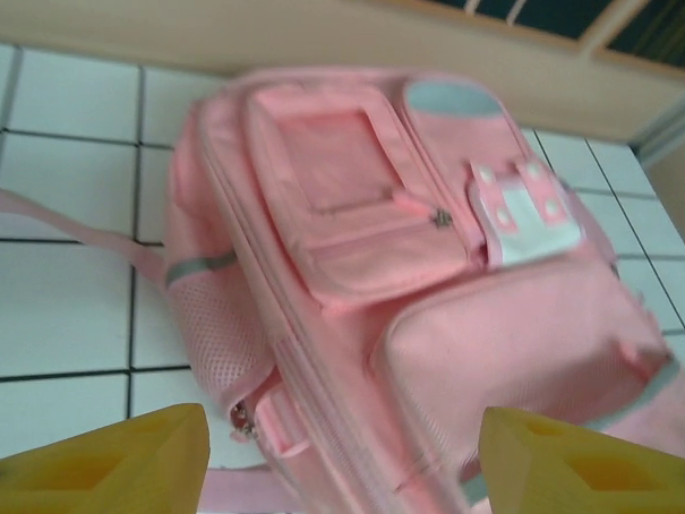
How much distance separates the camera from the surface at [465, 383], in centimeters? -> The camera is 24.2 cm from the surface at [465, 383].
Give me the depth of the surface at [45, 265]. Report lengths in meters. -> About 0.313 m from the camera.
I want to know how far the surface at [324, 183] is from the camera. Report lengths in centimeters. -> Close to 28.0 cm.
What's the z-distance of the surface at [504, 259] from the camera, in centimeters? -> Around 29.1 cm.
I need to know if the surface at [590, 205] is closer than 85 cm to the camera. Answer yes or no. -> yes
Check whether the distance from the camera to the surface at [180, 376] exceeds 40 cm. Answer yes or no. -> no
